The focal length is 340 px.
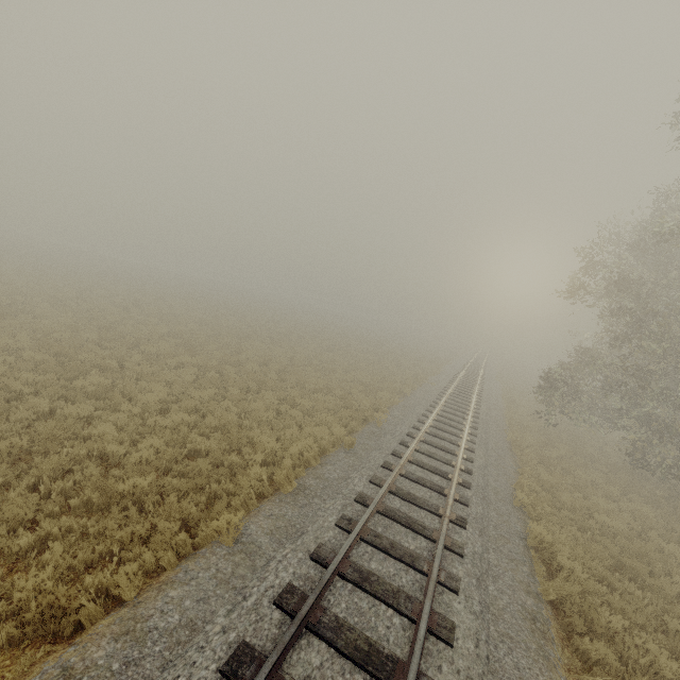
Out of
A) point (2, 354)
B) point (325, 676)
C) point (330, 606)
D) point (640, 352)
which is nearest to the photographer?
point (325, 676)

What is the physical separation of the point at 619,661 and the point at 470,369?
106 feet

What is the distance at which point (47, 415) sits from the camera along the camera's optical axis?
9031 millimetres

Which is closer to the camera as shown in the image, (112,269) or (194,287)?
(112,269)

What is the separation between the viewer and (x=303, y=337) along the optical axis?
2934cm

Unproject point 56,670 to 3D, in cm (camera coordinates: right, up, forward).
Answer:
(-315, -368, 378)

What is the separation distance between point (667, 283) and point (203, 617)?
1935 centimetres

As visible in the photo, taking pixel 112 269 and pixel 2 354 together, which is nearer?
pixel 2 354

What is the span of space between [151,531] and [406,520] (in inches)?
202

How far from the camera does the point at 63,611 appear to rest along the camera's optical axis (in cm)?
448

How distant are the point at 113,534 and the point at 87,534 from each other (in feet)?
3.02

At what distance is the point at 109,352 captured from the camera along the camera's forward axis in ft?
47.4

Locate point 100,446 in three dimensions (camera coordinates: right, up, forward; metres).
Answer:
(-5.46, -2.44, 7.75)

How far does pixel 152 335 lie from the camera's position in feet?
60.2

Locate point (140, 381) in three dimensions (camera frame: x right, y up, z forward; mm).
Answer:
(-7086, -1493, 12094)

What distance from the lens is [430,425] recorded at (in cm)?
1459

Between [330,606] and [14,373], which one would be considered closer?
[330,606]

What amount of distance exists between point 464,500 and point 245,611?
642 centimetres

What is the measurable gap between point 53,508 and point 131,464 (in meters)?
1.62

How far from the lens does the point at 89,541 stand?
5926 mm

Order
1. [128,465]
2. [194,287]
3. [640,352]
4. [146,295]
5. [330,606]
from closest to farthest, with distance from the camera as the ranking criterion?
[330,606] → [128,465] → [640,352] → [146,295] → [194,287]

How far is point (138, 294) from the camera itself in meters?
27.8
